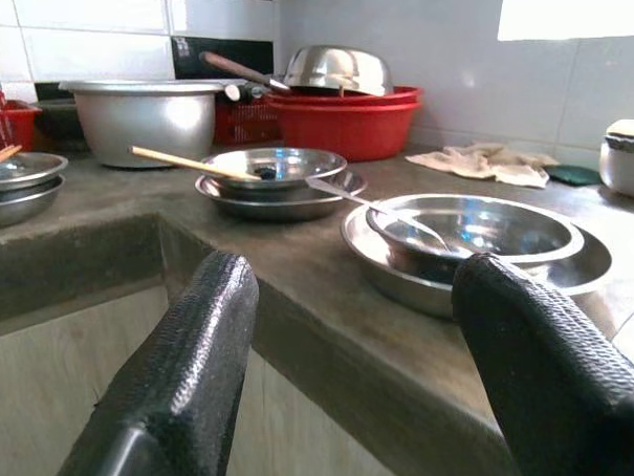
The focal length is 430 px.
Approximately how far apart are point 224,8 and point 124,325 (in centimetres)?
84.1

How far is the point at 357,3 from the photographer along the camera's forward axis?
2.993ft

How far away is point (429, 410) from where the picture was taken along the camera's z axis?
219 mm

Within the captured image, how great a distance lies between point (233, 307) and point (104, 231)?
0.429m

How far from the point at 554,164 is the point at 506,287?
0.685m

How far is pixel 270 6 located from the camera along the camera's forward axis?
1.095 m

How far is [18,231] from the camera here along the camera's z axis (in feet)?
1.383

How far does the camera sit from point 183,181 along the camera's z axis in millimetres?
599

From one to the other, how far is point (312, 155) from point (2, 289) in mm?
350

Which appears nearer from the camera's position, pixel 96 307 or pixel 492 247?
pixel 492 247

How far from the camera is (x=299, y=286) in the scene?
316 millimetres

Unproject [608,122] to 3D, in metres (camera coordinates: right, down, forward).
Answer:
(0.433, -0.172, 0.626)

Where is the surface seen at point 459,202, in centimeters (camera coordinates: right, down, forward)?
(12.3, -3.0, 36.6)

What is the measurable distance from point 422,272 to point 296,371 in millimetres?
122

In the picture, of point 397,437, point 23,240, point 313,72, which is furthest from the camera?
point 313,72

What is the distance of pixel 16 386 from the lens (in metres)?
0.447

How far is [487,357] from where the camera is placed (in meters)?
0.085

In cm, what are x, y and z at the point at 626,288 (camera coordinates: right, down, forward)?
(23.1, 3.8, 31.7)

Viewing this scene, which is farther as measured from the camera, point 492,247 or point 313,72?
point 313,72

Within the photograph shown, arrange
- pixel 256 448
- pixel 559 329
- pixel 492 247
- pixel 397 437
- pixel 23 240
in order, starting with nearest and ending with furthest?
1. pixel 559 329
2. pixel 397 437
3. pixel 492 247
4. pixel 23 240
5. pixel 256 448

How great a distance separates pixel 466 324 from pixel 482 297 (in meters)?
0.011

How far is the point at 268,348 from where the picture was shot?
1.124 ft

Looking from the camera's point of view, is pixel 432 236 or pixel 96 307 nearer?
pixel 432 236
